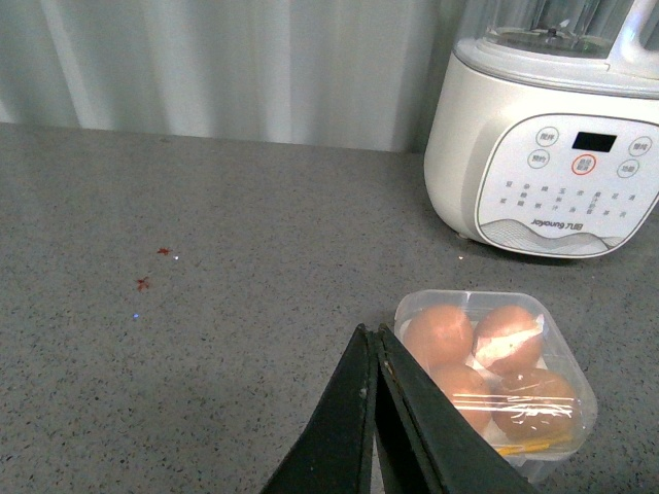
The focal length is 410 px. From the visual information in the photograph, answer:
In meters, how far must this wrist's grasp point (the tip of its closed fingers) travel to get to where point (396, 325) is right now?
0.17

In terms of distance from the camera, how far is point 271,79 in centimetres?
57.3

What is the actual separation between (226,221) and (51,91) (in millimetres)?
416

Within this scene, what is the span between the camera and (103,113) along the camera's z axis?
630 millimetres

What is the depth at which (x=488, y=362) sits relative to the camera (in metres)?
0.24

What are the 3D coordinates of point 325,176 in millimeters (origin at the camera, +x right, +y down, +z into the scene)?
(-4, -102, 548)

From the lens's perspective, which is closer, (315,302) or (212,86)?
(315,302)

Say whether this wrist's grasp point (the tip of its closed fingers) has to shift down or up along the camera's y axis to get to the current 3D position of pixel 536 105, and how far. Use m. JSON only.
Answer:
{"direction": "up", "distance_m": 0.134}

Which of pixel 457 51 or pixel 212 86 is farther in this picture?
pixel 212 86

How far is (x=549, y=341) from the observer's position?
0.781 ft

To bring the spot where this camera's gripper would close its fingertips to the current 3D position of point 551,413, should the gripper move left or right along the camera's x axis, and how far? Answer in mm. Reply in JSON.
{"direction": "right", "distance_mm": 101}

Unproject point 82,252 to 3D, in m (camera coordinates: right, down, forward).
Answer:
(-0.228, 0.000, 0.379)

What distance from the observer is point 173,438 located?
0.23 meters

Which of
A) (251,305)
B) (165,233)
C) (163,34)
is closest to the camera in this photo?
(251,305)

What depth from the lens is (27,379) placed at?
26.3 cm

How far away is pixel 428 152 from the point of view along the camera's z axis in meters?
0.43

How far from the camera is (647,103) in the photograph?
0.31 meters

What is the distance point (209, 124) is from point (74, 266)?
13.25 inches

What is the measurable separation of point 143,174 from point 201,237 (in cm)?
18.0

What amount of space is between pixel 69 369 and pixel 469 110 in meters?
0.37

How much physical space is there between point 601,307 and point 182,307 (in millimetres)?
359

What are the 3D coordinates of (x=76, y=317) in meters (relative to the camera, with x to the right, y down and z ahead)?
(-0.192, 0.049, 0.310)

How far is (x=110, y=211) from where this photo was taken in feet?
1.45

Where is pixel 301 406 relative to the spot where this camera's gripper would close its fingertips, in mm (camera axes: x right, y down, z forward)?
(-26, 74, 155)

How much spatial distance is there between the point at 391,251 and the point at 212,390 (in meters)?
0.22

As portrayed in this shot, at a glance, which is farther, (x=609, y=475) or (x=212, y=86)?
(x=212, y=86)

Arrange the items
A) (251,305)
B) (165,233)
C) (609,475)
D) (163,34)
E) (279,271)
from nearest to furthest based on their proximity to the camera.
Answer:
(609,475), (251,305), (279,271), (165,233), (163,34)
